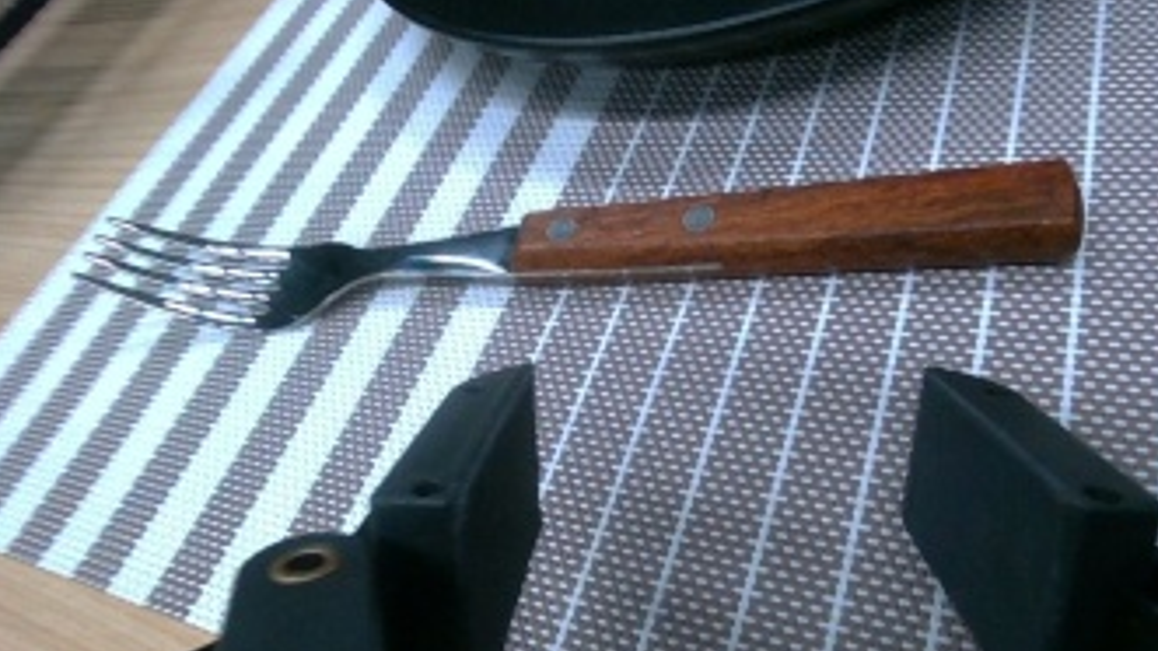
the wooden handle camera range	12 cm
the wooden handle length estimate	10 cm
